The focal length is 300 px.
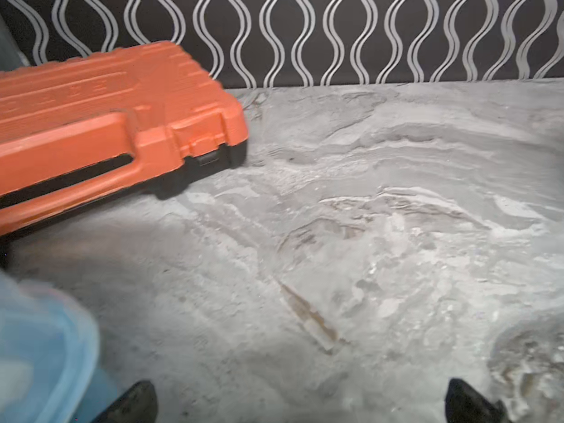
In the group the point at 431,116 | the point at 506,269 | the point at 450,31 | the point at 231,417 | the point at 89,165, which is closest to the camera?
the point at 231,417

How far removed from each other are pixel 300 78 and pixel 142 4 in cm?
20.4

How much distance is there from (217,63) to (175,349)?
33.8 centimetres

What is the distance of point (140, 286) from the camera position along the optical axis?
20.1 centimetres

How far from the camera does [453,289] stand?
0.19 m

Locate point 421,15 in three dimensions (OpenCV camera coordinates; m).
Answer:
(0.180, -0.237, 0.365)

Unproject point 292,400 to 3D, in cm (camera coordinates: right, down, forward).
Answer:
(0.6, 8.7, 15.7)

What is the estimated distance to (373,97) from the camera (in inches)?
14.14

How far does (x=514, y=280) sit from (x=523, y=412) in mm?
73

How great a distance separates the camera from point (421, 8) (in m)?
0.36

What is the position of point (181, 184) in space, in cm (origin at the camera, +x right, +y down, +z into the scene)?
(-7.8, -2.1, 24.6)

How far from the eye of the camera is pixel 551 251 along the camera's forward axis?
0.20 m

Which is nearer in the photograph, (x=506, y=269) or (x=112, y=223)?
(x=506, y=269)

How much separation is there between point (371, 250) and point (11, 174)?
9.40 inches

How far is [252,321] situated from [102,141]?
0.16 m

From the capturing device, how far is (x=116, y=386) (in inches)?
6.54

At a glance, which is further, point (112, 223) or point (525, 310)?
point (112, 223)

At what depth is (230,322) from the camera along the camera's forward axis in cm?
18.4

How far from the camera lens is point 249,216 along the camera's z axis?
236mm

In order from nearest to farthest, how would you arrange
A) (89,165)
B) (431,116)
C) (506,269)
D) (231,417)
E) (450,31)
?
(231,417), (506,269), (89,165), (431,116), (450,31)

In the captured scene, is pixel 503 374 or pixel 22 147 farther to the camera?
pixel 22 147

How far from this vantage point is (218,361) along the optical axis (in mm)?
171

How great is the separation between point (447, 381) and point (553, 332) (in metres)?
0.07
